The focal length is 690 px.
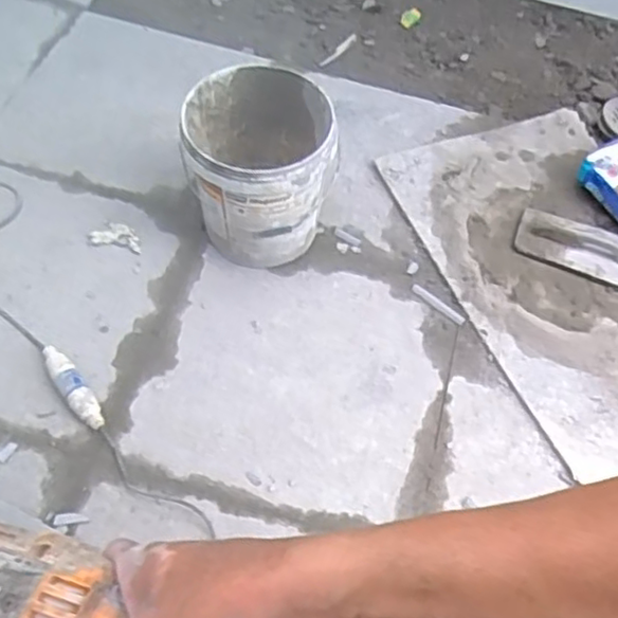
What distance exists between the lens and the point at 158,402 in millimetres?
1290

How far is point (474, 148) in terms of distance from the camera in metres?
1.699

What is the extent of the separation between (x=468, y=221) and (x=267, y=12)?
89.0cm

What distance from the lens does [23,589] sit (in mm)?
301

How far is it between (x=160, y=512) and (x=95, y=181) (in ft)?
2.532

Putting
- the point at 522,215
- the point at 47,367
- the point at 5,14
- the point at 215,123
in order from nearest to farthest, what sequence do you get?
1. the point at 47,367
2. the point at 215,123
3. the point at 522,215
4. the point at 5,14

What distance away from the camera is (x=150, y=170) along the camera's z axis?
1598mm

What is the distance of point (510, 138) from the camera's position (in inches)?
67.91

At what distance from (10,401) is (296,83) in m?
0.805

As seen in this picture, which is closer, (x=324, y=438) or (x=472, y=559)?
(x=472, y=559)

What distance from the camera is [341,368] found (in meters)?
1.373

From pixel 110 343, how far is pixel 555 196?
1076 millimetres

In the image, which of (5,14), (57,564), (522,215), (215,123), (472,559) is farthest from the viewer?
(5,14)

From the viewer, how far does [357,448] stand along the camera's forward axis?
4.224 feet

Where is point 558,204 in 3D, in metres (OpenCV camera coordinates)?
(0.592, -0.248, 1.632)

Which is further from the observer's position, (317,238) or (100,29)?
(100,29)

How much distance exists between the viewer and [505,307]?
1464mm

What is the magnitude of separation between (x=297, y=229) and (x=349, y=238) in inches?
7.54

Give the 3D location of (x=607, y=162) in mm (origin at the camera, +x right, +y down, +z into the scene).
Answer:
(683, -335, 1566)

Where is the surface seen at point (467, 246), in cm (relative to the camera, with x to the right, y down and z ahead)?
(35.2, -14.0, 153.4)

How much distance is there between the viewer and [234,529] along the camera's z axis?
3.923 ft

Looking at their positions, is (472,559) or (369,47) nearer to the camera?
(472,559)

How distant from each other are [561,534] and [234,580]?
0.133 metres
